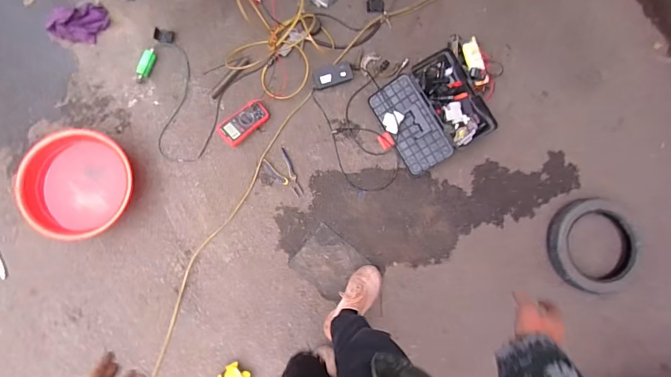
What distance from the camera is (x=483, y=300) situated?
4.396 feet

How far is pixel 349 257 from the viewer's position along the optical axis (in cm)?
132.4

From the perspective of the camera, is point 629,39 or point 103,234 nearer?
point 103,234

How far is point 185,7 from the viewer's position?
137.0cm

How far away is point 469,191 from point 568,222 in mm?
398

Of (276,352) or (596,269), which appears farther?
(596,269)

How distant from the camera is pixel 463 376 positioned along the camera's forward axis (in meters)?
1.23

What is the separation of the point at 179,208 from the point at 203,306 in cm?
36.1

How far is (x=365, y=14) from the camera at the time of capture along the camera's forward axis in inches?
54.88

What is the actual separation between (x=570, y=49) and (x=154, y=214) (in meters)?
1.72

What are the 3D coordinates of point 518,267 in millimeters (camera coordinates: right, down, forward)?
(712, 306, 1398)

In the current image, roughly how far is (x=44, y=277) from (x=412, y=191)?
4.416 ft

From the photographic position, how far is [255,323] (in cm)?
128.2

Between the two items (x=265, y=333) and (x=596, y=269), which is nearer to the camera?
(x=265, y=333)

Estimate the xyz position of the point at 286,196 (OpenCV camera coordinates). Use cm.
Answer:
(-18.2, 2.8, 134.0)

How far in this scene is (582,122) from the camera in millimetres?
1436

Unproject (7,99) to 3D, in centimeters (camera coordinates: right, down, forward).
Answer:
(-119.6, -32.6, 131.0)

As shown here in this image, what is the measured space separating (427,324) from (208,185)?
94.3cm

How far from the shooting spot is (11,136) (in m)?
1.30

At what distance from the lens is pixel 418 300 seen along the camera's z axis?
1320 millimetres

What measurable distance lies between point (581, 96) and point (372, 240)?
1022mm
